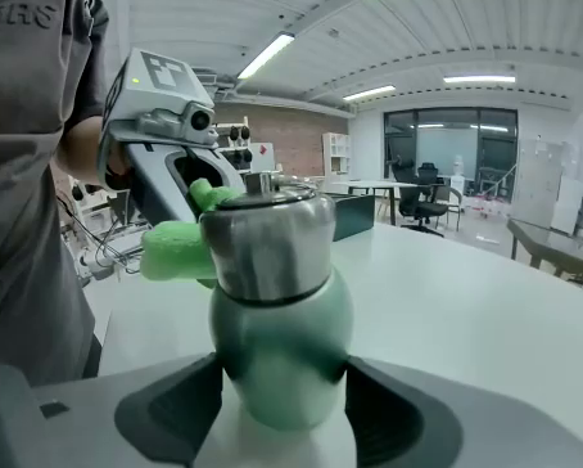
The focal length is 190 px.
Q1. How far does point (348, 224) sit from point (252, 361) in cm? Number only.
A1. 37.7

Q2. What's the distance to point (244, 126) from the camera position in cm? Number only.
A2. 337.0

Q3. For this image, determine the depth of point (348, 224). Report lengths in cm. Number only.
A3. 40.8

